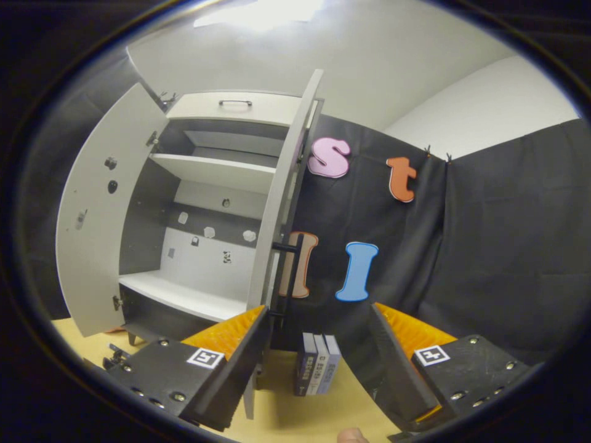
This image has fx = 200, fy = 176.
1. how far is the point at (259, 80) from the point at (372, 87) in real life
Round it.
99 centimeters.
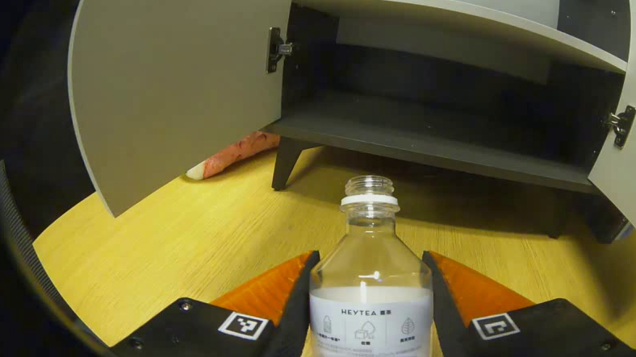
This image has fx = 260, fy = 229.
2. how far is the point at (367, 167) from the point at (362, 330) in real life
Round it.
42 centimeters.
